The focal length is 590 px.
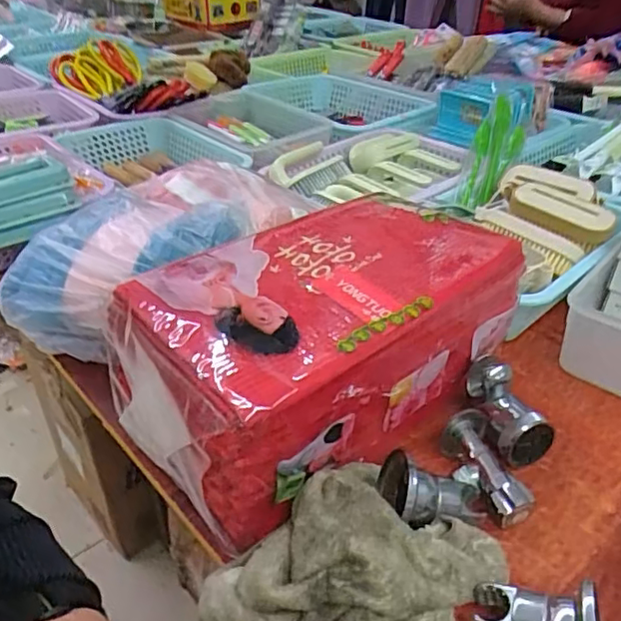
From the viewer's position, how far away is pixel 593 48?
1.178m

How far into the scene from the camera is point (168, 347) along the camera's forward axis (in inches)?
15.56

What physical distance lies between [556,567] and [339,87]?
1050 mm

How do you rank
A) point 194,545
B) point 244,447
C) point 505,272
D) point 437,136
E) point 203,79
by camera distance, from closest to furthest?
point 244,447 < point 505,272 < point 194,545 < point 437,136 < point 203,79

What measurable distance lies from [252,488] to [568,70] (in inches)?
44.72

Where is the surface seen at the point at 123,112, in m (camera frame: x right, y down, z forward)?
(-0.357, -0.378, 1.122)

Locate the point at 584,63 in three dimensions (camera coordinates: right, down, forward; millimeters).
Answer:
(551, -497, 1183)

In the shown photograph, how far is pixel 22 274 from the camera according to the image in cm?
61.2

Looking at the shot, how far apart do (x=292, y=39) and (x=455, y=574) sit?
1.596 m

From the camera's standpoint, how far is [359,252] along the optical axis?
0.507m

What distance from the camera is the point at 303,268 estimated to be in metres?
0.490

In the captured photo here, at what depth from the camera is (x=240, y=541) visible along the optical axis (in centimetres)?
42.3

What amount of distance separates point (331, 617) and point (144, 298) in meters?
0.255

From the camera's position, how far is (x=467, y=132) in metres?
1.009

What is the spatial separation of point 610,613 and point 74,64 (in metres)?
1.317

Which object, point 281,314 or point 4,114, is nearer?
point 281,314

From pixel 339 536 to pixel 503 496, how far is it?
0.146m

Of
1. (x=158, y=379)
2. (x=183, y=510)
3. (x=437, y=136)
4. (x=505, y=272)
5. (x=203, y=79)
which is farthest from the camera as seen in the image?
(x=203, y=79)

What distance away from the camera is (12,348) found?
1418 mm

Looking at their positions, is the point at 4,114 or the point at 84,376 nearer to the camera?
the point at 84,376

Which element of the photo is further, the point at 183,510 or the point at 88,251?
the point at 88,251

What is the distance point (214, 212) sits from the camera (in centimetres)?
59.8

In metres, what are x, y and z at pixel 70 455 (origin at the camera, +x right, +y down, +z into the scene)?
(-0.390, 0.236, 0.955)
